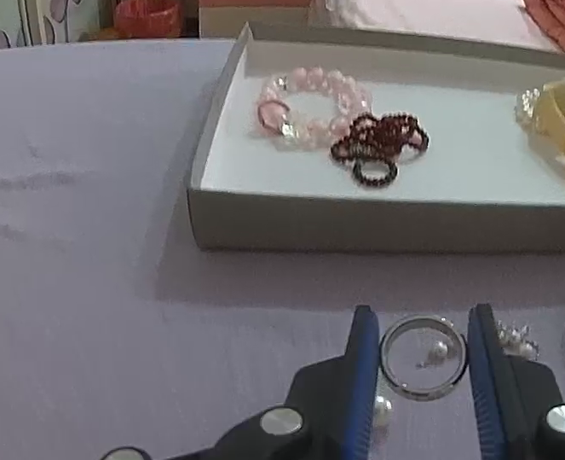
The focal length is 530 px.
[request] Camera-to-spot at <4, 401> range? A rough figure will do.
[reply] Around 19 cm
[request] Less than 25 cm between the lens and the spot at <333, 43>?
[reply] No
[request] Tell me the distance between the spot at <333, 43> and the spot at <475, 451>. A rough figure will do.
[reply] Around 32 cm
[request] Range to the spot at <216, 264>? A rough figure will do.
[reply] Around 25 cm
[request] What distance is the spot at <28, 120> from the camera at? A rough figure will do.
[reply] Around 35 cm
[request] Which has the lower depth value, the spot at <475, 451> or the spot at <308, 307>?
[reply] The spot at <475, 451>
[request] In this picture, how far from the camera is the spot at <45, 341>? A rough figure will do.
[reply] Around 21 cm
